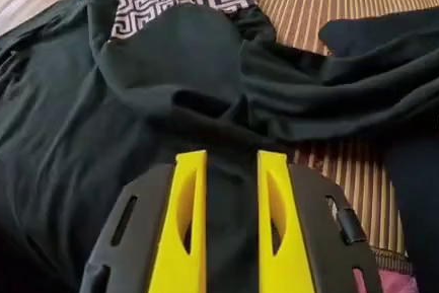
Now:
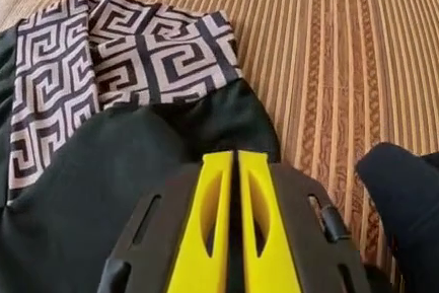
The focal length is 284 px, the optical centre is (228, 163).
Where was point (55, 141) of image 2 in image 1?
[148, 19]
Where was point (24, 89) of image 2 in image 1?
[127, 0]
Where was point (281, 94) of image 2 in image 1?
[280, 12]
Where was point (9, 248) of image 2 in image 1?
[107, 60]
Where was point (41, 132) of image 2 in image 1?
[139, 16]
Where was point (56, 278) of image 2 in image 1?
[137, 73]
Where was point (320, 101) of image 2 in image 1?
[303, 15]
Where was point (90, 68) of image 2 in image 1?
out of view
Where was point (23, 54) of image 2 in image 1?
out of view
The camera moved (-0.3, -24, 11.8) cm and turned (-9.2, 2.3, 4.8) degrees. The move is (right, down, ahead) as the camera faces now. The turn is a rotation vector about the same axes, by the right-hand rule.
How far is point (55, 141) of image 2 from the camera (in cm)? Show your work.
Match in image 1: (148, 19)
Lens distortion: too large to triangulate
Depth by eye ~ 21.9 cm
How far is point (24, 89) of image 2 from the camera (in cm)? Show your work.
Match in image 1: (127, 0)
Lens distortion: too large to triangulate
Depth by eye ~ 23.6 cm
